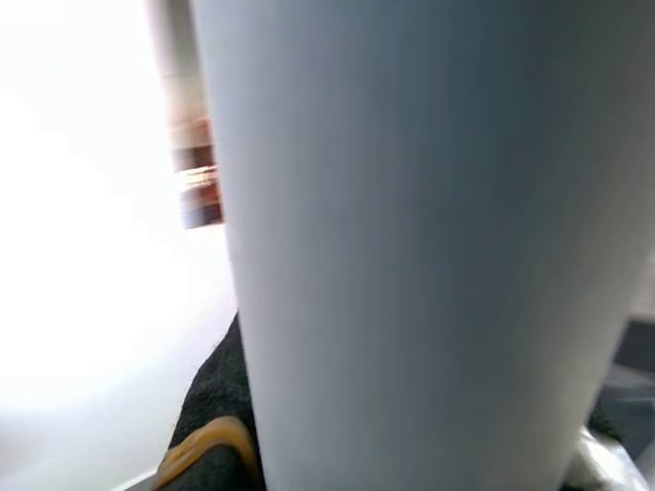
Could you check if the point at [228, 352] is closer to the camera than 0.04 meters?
Nope.

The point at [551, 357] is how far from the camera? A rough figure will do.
0.05 meters.

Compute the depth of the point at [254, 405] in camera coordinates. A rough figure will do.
0.07 meters.

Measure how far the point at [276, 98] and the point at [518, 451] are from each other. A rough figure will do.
0.06 meters.

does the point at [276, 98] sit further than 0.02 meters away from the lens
Yep.

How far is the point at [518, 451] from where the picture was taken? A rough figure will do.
0.06 meters.

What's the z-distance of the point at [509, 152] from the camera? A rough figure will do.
0.04 meters.

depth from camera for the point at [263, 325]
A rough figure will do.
0.06 meters.

